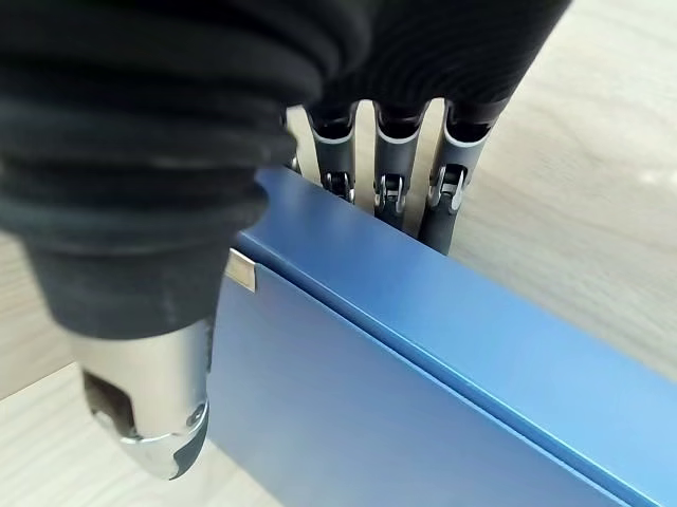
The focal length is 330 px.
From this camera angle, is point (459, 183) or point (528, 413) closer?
point (528, 413)

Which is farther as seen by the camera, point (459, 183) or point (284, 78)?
point (459, 183)

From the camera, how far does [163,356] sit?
64 mm

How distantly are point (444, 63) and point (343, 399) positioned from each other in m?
0.106

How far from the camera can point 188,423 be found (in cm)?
8.2

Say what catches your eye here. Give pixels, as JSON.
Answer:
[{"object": "blue folder", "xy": [423, 392]}]

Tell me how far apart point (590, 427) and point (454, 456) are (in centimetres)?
3.9

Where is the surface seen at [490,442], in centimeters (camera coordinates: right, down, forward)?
(4.5, 4.6, 8.9)

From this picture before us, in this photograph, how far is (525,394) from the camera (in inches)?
3.33

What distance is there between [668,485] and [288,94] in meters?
0.115

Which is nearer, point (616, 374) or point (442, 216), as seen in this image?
point (616, 374)

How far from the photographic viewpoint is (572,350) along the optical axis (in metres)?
0.098

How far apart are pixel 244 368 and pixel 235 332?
0.078 feet

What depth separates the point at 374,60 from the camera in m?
0.068

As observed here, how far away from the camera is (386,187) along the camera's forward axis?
0.136 metres

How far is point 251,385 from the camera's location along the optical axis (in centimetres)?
15.9

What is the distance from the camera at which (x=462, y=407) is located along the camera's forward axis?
0.089 m

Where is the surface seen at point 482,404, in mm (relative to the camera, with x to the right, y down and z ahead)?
(40, 34, 84)
